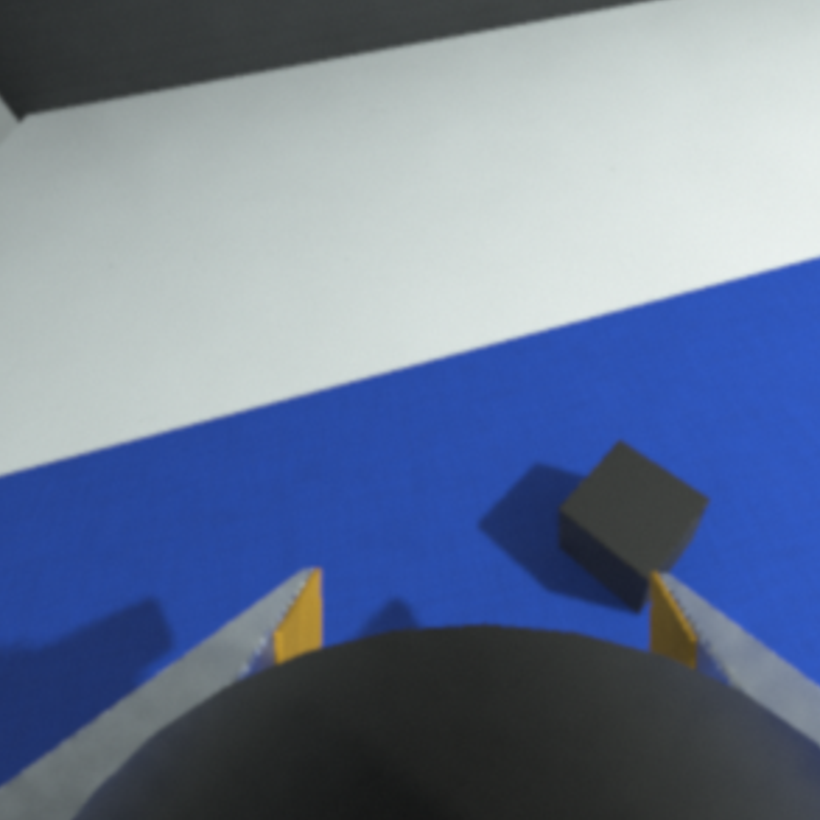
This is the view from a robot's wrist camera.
Input: Before approaching the spot at pixel x=661, y=432, how far must I move horizontally and vertically to be lined up? I need it in cm. Just the number. Use signs: + is left and up.
Output: -7.0, +0.9
Input: Before approaching the spot at pixel x=496, y=412, how far must I move horizontally and vertically to be lined up? I need it in cm. Just the number. Positive means left and up.
Output: -0.4, +1.3
Input: Before approaching the spot at pixel x=118, y=320, how far must I move horizontally and vertically to be lined up? I need it in cm. Just the number. Use signs: + is left and up.
Output: +20.7, +4.9
